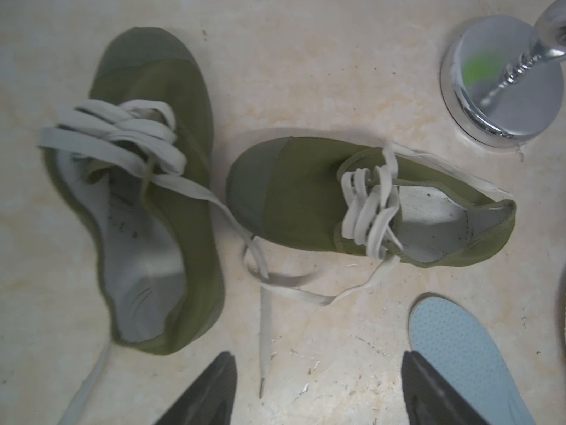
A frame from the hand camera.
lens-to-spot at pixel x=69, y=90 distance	0.263 m
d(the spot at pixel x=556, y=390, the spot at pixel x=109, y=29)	0.591 m
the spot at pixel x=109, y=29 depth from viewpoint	0.275 m
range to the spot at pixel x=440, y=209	0.241 m
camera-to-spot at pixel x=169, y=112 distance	0.184 m
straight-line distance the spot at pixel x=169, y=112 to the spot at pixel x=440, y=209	0.266 m
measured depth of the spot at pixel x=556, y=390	0.212 m
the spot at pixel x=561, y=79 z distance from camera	0.246 m
